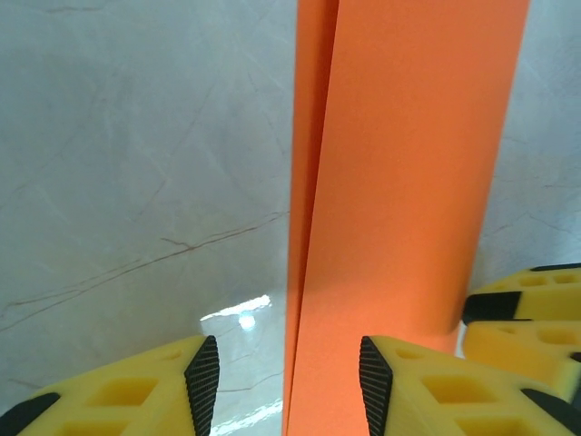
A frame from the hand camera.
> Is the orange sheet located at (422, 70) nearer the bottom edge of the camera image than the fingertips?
no
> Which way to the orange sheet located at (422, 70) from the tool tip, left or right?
right
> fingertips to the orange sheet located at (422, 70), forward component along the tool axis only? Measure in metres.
0.056
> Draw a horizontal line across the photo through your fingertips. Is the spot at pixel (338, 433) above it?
no
